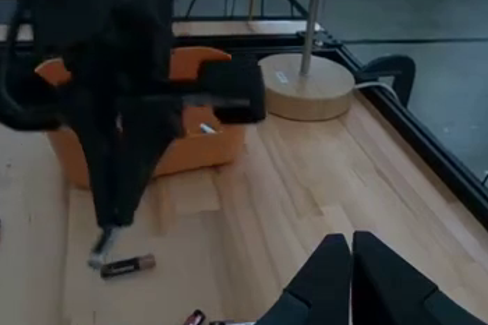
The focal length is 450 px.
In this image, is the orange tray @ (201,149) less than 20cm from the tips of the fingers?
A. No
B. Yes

A.

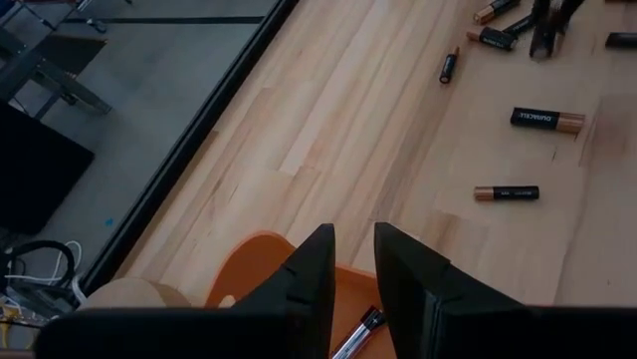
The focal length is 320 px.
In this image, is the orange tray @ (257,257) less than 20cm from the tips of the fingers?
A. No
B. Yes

B.

